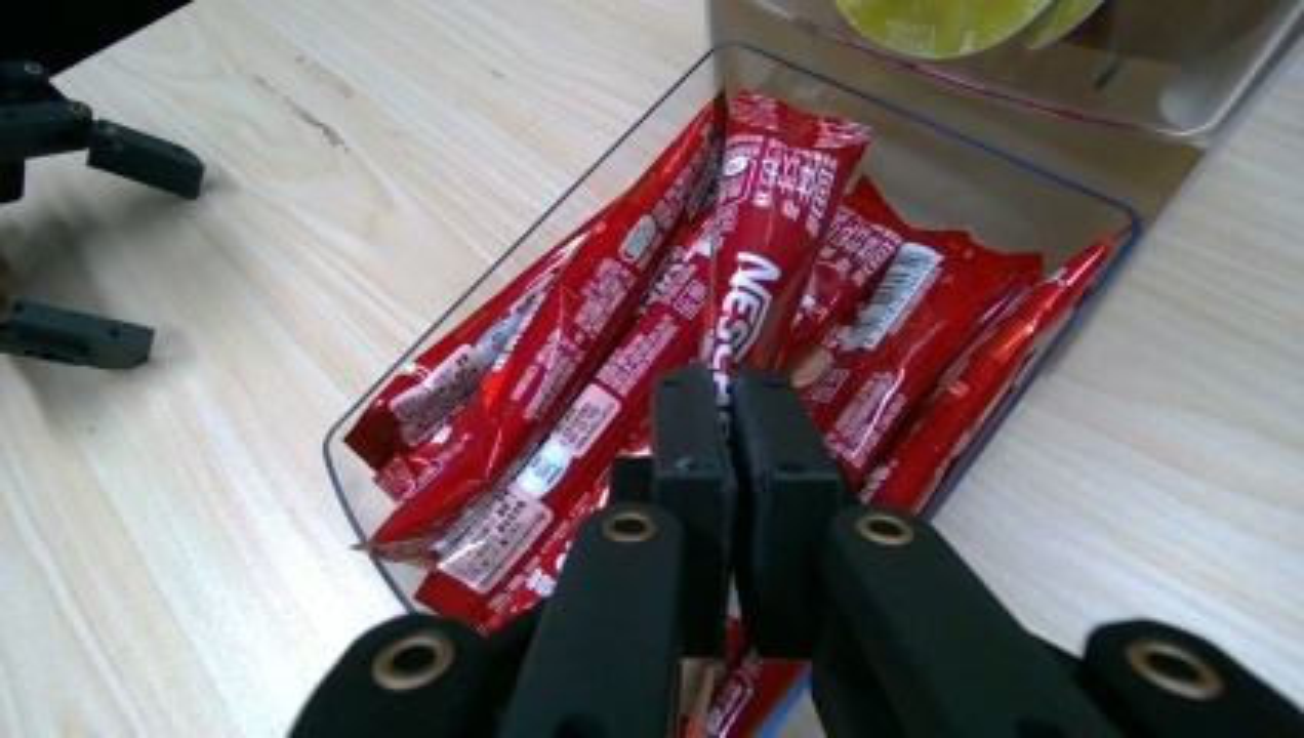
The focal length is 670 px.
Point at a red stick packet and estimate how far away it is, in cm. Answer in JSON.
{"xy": [930, 444], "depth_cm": 13.4}
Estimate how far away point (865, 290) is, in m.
0.161
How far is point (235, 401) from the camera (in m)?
0.251
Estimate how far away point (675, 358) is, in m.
0.166
